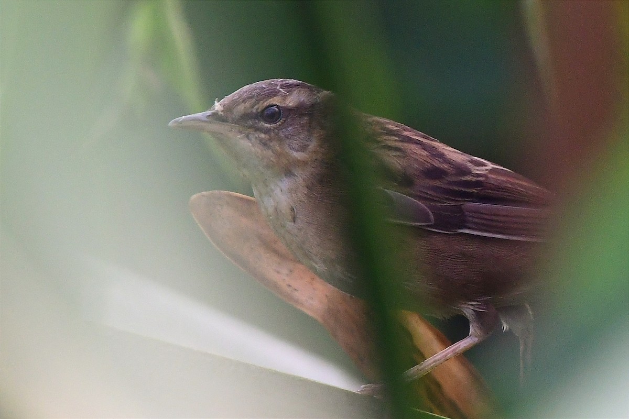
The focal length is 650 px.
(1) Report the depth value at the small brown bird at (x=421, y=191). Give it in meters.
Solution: 0.138 m.
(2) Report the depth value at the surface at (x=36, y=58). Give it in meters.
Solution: 0.140 m.
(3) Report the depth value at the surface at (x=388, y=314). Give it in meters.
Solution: 0.074 m.
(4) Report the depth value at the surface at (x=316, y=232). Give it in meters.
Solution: 0.140 m.
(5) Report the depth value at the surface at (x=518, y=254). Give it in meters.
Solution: 0.133 m.
